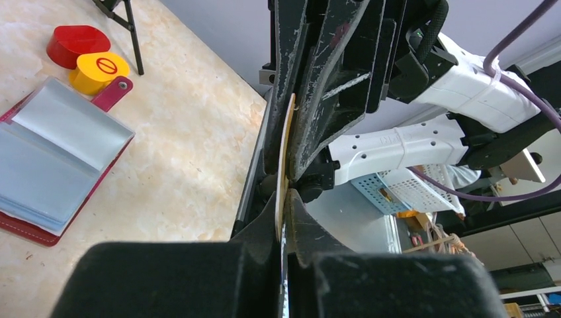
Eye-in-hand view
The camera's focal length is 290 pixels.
Of the spot at pixel (268, 238) and the spot at pixel (221, 99), which lies nearer to the camera? Answer in JSON. -> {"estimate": "spot at pixel (268, 238)"}
Work out how much farther the spot at pixel (223, 171) lies from the camera than the spot at pixel (378, 252) does. In metres, please. Answer in JSON. -> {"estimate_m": 0.438}
Is the spot at pixel (156, 17) at less than 0.7 m from the camera? Answer in JSON. -> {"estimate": true}
How far is the spot at pixel (364, 158) from where the picture was taken? In metres, please. Answer in JSON. -> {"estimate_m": 0.421}
What's the distance between the spot at pixel (223, 171) and the spot at pixel (378, 252)? In metres, please. Answer in JSON. -> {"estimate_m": 0.452}
